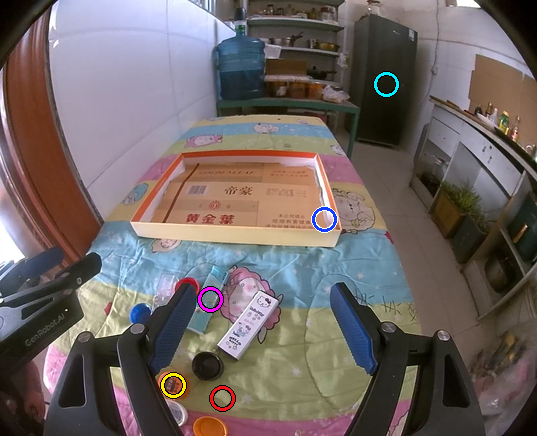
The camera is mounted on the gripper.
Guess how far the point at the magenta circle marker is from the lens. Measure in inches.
approximately 8.3 inches
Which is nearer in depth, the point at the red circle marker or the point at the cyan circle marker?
the point at the red circle marker
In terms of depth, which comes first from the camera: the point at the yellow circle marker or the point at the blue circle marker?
the point at the yellow circle marker
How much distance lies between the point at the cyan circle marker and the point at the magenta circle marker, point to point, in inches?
approximately 91.2 inches
